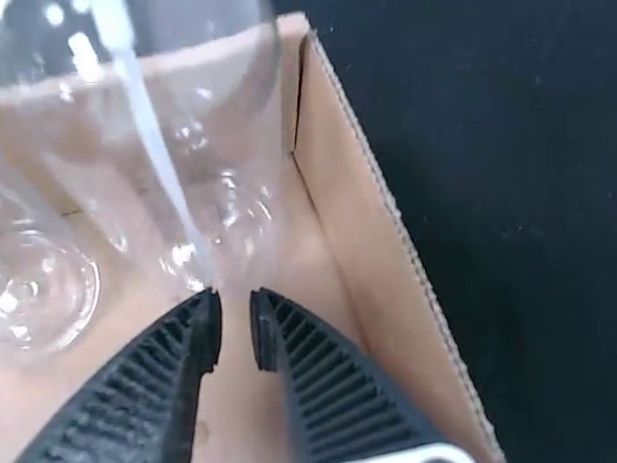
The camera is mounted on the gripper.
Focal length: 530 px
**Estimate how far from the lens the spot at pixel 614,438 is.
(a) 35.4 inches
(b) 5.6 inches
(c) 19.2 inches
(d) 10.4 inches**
b

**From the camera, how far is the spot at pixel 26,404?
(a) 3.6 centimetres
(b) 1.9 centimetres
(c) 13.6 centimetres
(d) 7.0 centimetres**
c

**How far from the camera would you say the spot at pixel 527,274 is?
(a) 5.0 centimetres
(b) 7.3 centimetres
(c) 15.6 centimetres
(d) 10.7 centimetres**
c

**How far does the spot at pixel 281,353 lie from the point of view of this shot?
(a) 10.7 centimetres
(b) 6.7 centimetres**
a

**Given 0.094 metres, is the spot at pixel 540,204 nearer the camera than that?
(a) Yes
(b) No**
b

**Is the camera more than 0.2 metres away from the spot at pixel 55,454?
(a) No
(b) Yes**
a

